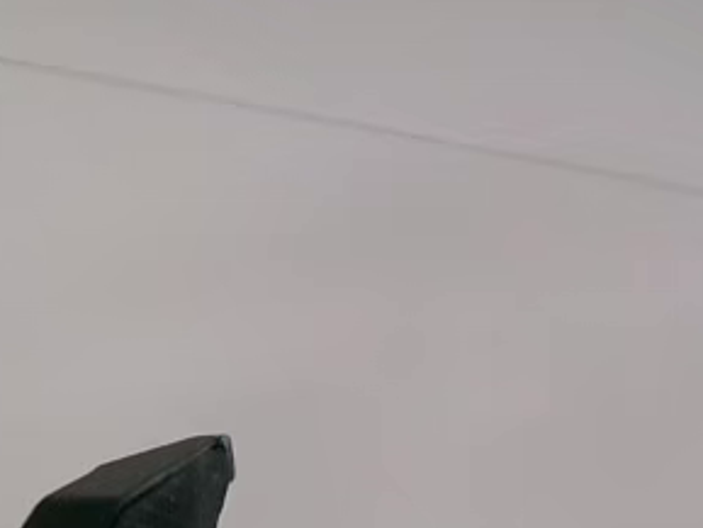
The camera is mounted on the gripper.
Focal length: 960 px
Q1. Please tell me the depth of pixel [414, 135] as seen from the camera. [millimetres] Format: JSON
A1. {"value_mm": 291}

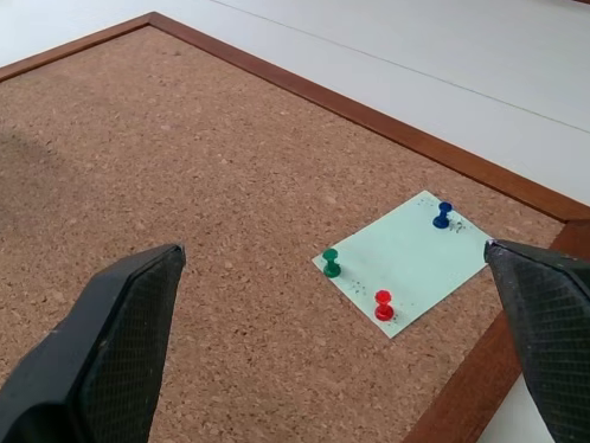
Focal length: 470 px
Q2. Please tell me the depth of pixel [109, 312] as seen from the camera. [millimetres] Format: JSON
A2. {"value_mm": 69}

